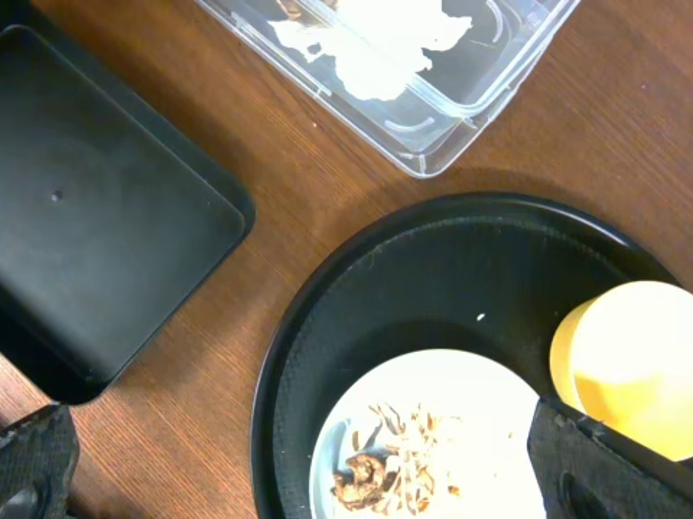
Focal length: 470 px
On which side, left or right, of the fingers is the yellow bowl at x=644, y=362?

Going by the photo, right.

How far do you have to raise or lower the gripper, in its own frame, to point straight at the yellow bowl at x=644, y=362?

You'd move 153 mm down.

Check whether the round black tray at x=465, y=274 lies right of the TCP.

yes

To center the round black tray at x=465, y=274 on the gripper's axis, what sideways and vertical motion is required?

It's 123 mm right and 98 mm down.

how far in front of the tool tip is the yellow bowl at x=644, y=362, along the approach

Close to 213 mm.

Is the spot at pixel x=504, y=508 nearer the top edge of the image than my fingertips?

No.

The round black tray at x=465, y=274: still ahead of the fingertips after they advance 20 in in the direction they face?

no

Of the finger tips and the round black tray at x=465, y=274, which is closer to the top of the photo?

The round black tray at x=465, y=274 is nearer the top of the photo than the finger tips.

